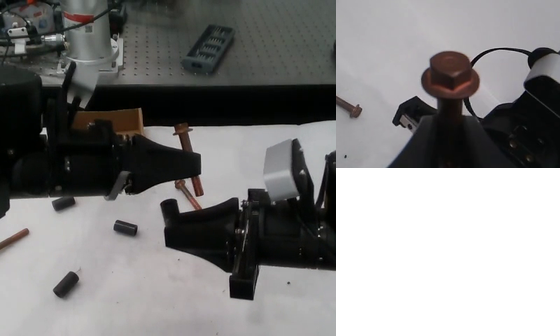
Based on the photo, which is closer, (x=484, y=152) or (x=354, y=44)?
(x=484, y=152)

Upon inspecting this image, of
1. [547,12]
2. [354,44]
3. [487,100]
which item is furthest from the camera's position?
[487,100]

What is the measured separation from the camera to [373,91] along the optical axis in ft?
1.481

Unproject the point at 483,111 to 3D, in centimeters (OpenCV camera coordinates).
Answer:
(8.7, 6.5, 69.5)

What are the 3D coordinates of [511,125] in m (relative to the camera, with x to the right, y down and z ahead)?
(0.040, 0.026, 0.182)

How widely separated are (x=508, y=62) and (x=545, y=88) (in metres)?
0.611

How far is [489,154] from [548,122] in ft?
0.342

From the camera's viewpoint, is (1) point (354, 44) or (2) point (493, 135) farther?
(1) point (354, 44)

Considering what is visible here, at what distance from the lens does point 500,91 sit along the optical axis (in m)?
0.799

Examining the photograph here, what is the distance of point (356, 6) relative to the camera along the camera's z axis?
21.87 inches

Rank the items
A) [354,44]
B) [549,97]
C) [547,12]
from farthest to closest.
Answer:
[547,12]
[354,44]
[549,97]

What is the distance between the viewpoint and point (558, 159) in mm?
175

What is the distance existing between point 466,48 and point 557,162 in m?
0.602

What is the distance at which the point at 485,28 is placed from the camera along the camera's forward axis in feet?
2.362

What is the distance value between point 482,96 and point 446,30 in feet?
0.657

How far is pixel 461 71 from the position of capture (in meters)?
0.092

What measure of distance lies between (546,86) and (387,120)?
1.056ft

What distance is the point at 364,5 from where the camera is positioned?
574 mm

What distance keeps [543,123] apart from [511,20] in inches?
21.73

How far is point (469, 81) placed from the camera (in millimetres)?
97

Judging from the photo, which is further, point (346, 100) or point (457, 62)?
point (346, 100)

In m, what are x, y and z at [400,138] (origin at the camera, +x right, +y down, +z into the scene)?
(-0.072, 0.082, 0.437)

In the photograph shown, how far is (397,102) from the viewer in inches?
18.79
